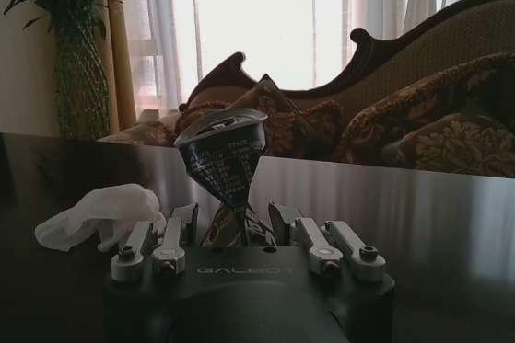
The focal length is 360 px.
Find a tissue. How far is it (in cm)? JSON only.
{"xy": [100, 214], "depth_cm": 25.3}
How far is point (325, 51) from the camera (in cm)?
213.0
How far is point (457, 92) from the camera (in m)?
1.147
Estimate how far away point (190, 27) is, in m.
2.470
